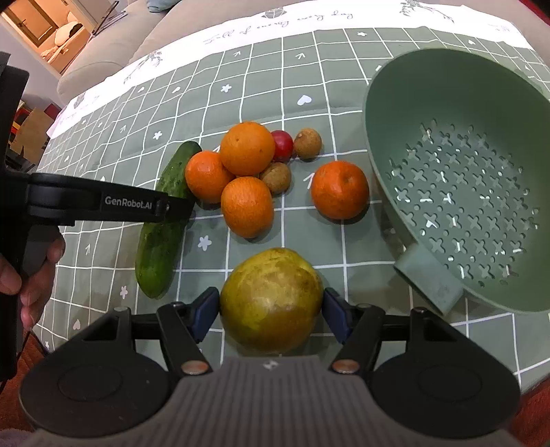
**please estimate depth for the point at (149, 180)**
10.6 in

**Estimate the real-world distance between the large yellow-green fruit located at (271, 299) and the green colander located at (457, 192).**
7.0 in

**Estimate depth: the point at (304, 385).**
1.9 in

**does the green colander located at (457, 192) sit further than 4 in away from the lens
True or false?**
True

**Distance of the large yellow-green fruit located at (271, 299) from the lens?**
4.7 in

**Please tell me whether the point at (278, 317) or the point at (161, 138) is farther from the camera.**
The point at (161, 138)

